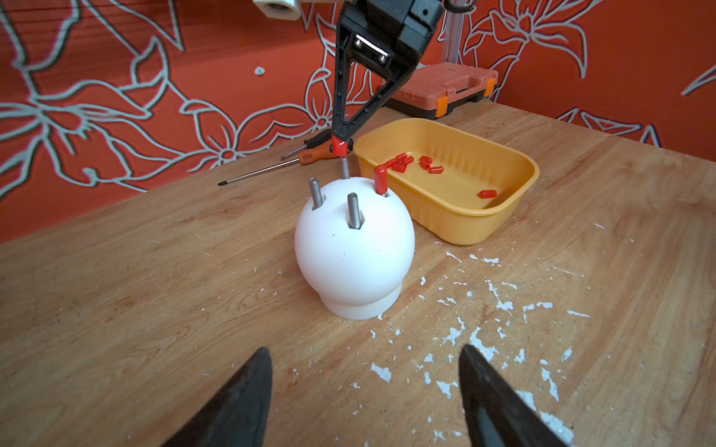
Does the camera see the point at column 179, row 315 from a shorter distance than the point at column 542, row 372? Return a boolean.
False

Quick one: depth of the point at column 278, row 317? In m, please.
Roughly 0.27 meters from the viewpoint.

Does the gap between the lens and the point at column 232, row 270 exceed 0.7 meters? Return a boolean.
False

Taking depth into account, what's the distance between the point at column 542, row 372 and the point at column 278, row 317? In m, please.
Roughly 0.25 meters.

